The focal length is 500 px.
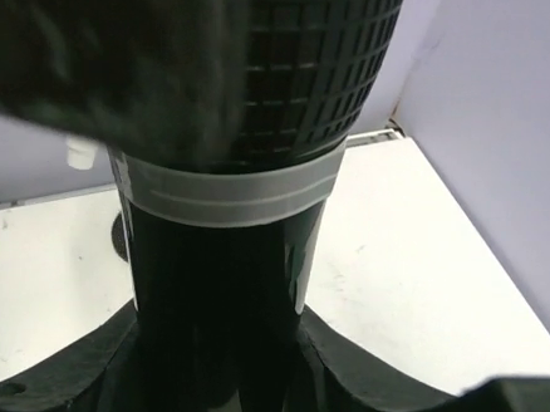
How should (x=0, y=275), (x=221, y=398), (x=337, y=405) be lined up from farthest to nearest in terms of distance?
1. (x=0, y=275)
2. (x=221, y=398)
3. (x=337, y=405)

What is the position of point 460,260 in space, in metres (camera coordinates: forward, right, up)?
(0.736, 0.266, -0.080)

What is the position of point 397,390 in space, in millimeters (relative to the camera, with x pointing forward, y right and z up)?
(74, 18, -28)

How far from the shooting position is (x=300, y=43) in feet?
0.218

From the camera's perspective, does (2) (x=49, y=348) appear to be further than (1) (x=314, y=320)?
Yes

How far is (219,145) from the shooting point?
0.239 feet

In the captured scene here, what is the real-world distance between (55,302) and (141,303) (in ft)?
1.881

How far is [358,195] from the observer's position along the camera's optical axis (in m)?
0.793

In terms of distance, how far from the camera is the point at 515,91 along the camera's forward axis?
67.9 centimetres

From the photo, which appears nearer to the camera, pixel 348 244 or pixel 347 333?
pixel 347 333

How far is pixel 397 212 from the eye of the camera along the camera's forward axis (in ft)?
2.558

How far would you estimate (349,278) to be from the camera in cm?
69.1

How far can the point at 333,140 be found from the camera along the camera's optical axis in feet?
0.268

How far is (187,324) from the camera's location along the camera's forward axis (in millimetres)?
95

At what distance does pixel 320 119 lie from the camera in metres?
0.076

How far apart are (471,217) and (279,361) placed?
74.9 cm

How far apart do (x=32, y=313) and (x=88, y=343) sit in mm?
576

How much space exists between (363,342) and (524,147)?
1.082 feet

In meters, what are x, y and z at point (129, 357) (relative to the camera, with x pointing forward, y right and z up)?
(0.093, -0.028, -0.030)

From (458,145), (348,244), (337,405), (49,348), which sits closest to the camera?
(337,405)

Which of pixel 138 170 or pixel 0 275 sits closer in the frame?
pixel 138 170

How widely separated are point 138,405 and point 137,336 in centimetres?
1.5

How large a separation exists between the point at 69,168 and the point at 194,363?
70.5cm
